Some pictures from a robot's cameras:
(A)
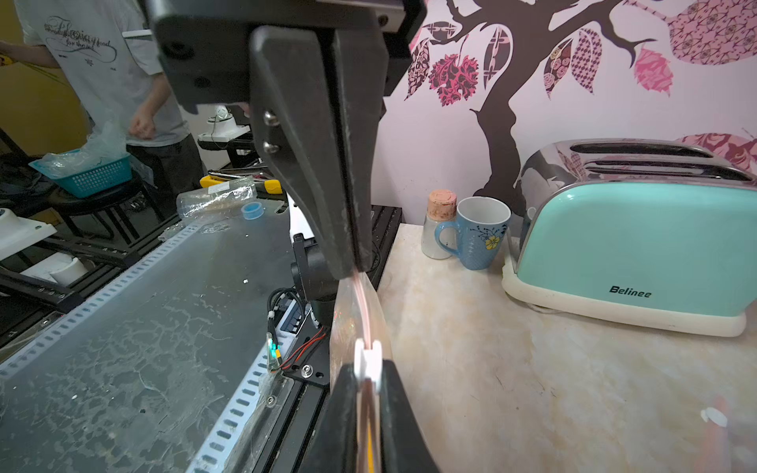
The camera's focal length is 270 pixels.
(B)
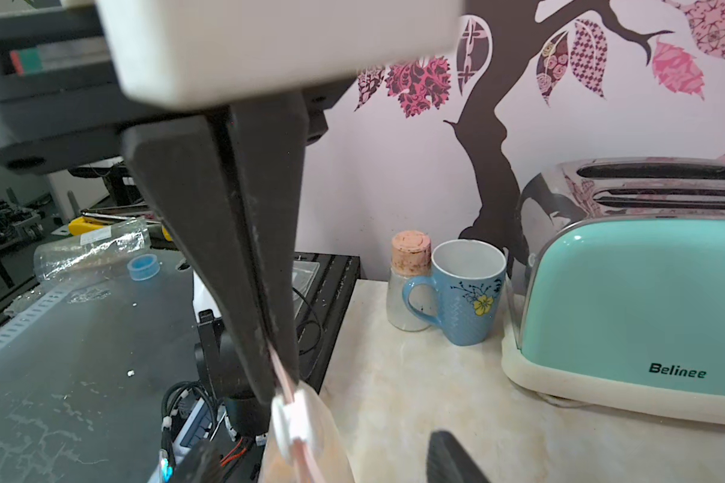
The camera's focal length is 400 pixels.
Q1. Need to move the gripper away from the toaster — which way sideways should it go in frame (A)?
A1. left

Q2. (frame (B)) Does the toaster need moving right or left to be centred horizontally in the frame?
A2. left

